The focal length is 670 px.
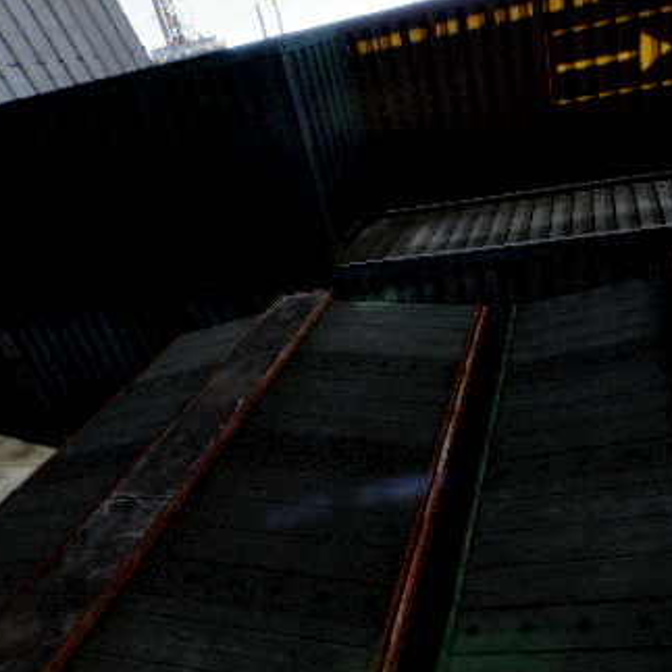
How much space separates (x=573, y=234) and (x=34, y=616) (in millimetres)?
7786

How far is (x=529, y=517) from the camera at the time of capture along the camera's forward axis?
3432 millimetres

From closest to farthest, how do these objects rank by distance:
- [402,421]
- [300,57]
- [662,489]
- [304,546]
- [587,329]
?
1. [662,489]
2. [304,546]
3. [402,421]
4. [587,329]
5. [300,57]

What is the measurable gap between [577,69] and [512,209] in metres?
2.19

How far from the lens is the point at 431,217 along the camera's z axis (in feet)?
36.7

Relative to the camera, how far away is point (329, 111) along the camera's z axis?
988cm

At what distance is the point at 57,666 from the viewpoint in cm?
302

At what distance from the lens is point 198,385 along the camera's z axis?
5.71 meters

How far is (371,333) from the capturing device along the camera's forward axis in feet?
19.2

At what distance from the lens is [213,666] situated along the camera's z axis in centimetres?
305

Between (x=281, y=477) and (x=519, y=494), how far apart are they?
4.90ft

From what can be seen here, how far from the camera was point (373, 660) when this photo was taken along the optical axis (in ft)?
9.69

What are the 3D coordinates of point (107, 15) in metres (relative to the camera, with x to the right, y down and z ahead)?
(-12.70, -17.94, 40.37)

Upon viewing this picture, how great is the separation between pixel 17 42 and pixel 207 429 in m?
35.7

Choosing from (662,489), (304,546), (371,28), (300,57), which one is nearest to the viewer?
(662,489)

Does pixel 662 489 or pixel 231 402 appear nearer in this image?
pixel 662 489

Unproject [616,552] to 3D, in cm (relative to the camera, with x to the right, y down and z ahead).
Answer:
(133, 103, 297)

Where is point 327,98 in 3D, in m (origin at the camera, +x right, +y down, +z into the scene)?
(-0.08, -3.36, 9.84)

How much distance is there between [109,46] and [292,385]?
40059 mm

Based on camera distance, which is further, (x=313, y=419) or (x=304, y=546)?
(x=313, y=419)

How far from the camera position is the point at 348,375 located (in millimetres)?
5250

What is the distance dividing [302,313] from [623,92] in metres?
6.80
